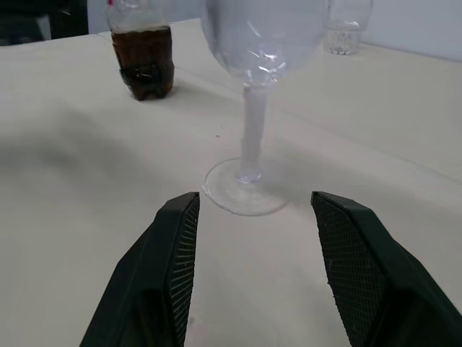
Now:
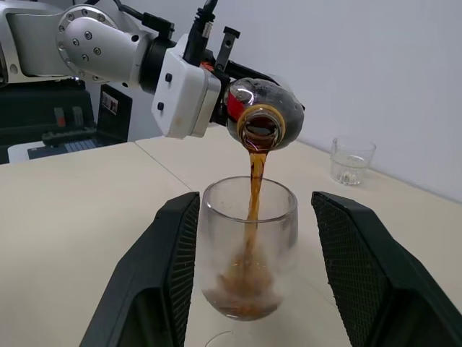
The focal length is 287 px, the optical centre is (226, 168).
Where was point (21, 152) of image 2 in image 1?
out of view
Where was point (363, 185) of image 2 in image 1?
[356, 55]
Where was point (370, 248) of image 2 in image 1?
on the gripper
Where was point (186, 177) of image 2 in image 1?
hidden
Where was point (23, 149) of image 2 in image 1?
out of view
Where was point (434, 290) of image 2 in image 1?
on the gripper
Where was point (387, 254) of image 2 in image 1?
on the gripper
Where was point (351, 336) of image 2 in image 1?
on the gripper
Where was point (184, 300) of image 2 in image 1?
on the gripper
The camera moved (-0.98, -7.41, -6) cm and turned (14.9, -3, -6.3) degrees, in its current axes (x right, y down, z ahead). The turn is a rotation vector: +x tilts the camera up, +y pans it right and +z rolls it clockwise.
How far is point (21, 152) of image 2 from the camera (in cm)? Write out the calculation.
In image 1: out of view, so can't triangulate
Depth ≈ 101.1 cm
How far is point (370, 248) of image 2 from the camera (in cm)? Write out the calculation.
In image 1: it moves with the camera, so can't triangulate
Depth ≈ 6.5 cm
